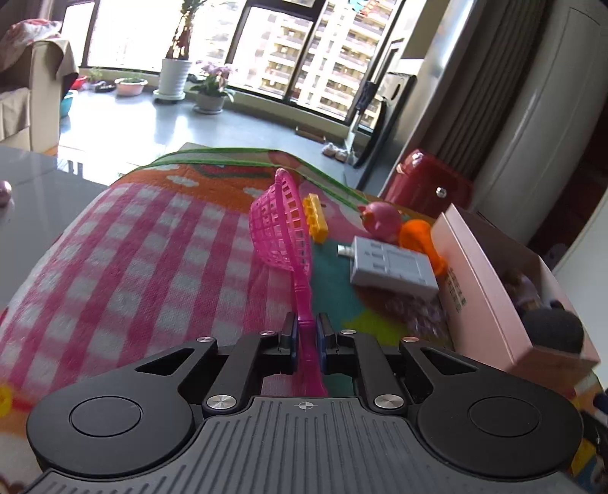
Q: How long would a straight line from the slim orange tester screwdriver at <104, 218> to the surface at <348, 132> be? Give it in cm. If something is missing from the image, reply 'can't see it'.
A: can't see it
Q: How far would I have to move to get from the yellow toy brick at <316, 215> to the surface at <229, 40> in a straight line? Give it in cm. If something is missing from the image, reply 'can't see it'.
A: Between the yellow toy brick at <316, 215> and the surface at <229, 40>, the distance is 287.1 centimeters.
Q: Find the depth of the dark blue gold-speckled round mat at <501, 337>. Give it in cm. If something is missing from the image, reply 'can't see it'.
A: can't see it
